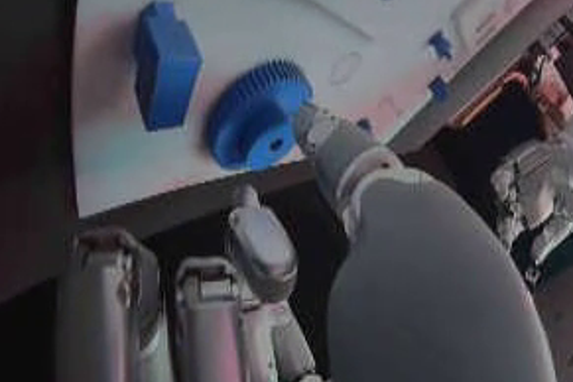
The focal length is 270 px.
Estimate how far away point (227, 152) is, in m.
0.13
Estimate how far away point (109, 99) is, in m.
0.07
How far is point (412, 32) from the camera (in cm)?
16.6
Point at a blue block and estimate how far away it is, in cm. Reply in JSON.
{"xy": [164, 63], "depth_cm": 5.4}
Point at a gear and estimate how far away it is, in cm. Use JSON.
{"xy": [260, 115], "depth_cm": 11.9}
